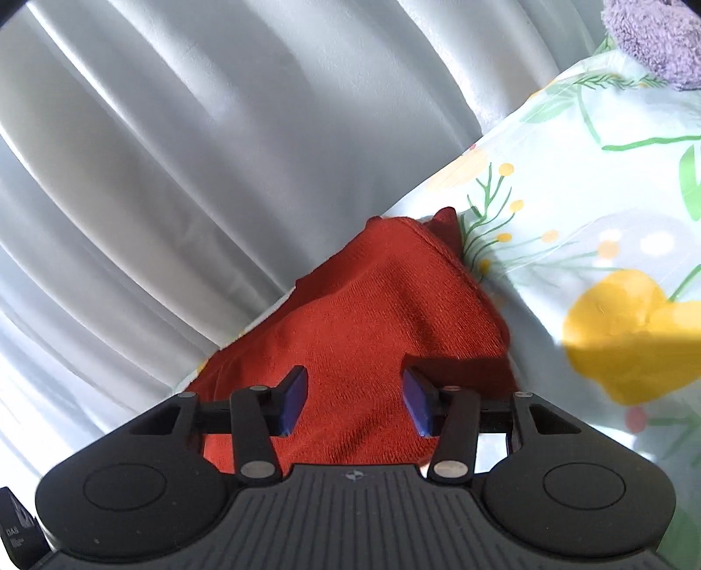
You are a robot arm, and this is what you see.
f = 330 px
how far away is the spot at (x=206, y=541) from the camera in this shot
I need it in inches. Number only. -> 1.4
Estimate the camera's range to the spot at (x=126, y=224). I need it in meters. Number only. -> 0.378
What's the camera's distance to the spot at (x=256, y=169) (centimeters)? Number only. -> 37.7
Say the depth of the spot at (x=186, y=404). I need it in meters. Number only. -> 0.079
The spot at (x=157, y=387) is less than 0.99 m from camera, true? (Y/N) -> Y
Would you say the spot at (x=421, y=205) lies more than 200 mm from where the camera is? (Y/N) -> Y
